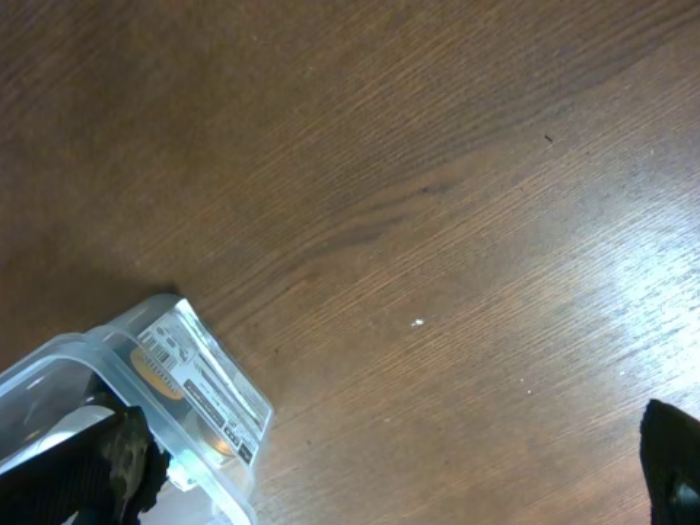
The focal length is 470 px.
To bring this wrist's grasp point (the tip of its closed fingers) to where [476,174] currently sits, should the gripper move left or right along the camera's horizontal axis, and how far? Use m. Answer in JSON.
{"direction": "right", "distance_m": 0.067}

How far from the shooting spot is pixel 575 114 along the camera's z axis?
25.2 centimetres

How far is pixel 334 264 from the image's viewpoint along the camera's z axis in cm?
28.9

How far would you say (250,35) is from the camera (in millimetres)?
257

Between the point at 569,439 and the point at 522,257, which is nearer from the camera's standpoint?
the point at 522,257

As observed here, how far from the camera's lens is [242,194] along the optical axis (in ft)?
0.93

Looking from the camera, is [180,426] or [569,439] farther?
[569,439]

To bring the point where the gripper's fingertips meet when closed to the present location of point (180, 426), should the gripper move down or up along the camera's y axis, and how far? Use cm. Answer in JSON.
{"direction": "down", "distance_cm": 4.1}

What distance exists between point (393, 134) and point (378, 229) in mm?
55

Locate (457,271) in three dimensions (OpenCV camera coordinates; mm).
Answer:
(65, 6, 283)

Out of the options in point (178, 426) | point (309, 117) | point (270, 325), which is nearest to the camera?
point (178, 426)

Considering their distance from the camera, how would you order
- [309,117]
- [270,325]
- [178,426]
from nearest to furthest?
[178,426], [309,117], [270,325]

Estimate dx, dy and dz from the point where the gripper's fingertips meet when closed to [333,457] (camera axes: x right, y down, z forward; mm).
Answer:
(-17, 100, 232)

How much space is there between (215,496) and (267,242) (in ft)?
0.45

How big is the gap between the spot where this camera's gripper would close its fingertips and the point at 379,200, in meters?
0.19

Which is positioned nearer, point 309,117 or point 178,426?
point 178,426

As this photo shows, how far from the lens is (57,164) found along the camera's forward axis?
0.29 m

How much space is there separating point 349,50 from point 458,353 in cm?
19.1

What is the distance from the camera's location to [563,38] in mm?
242

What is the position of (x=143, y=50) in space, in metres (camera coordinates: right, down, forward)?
(-0.113, -0.117, 0.265)

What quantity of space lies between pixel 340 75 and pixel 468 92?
0.07 meters

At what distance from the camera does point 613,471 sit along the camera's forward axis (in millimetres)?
311

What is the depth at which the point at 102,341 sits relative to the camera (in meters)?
0.22

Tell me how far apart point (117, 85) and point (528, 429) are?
1.078ft

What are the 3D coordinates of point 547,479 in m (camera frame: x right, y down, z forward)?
(0.136, 0.149, 0.317)

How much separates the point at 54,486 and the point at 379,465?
0.29 meters

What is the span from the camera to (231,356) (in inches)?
12.26
